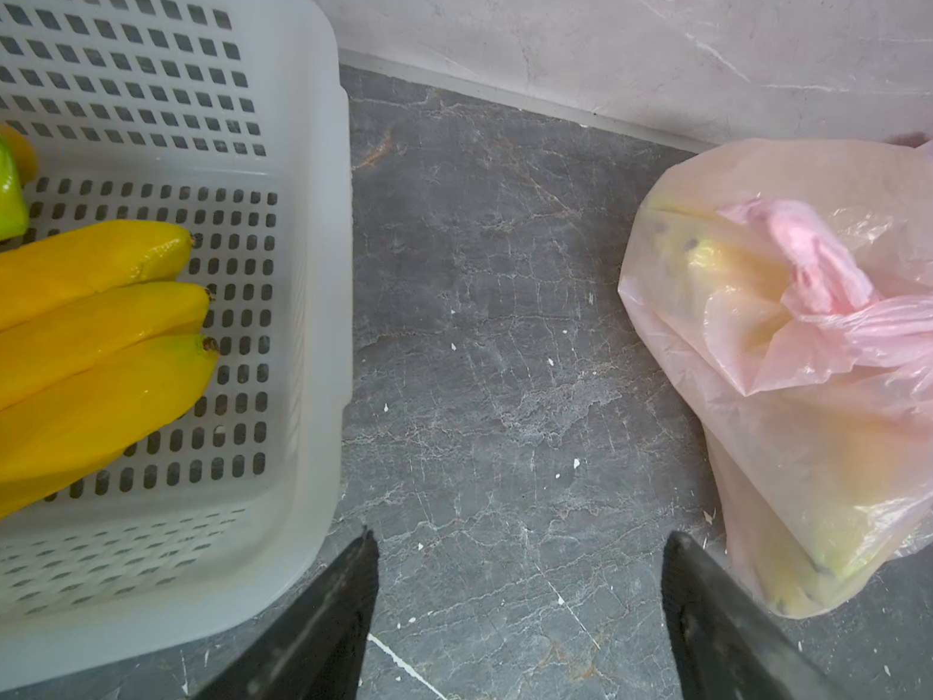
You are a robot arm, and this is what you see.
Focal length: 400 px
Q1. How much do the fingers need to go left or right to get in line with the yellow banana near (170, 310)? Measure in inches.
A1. 6.1 left

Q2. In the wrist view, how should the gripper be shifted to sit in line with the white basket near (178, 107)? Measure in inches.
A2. 7.8 left and 3.7 up

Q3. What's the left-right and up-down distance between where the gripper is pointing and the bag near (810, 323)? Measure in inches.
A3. 5.6 right and 0.2 up

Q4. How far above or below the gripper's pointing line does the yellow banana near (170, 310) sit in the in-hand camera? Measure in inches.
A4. 0.7 up

